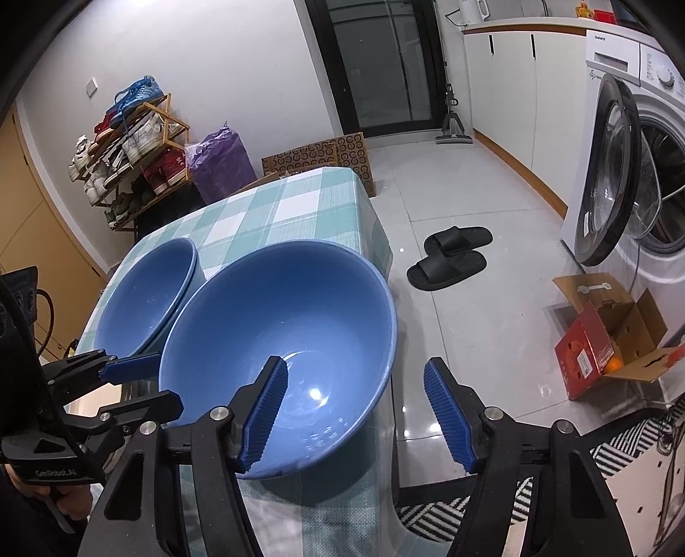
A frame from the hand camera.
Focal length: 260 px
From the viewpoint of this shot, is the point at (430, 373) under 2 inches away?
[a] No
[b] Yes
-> [a] No
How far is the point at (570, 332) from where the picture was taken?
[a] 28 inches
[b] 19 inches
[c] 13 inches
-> [b] 19 inches
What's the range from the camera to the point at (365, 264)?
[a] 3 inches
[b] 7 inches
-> [b] 7 inches
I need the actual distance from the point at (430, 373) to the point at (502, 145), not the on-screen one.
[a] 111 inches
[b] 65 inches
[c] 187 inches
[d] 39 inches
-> [b] 65 inches
